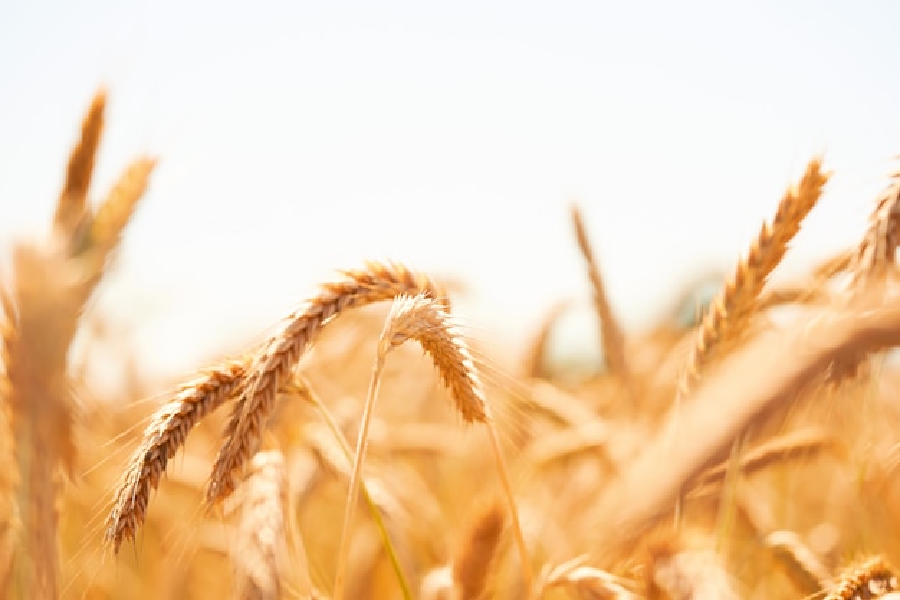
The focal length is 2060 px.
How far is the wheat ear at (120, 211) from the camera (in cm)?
78.0
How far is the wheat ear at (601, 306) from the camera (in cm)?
85.7
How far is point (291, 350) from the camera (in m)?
0.629
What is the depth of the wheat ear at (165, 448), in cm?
62.4
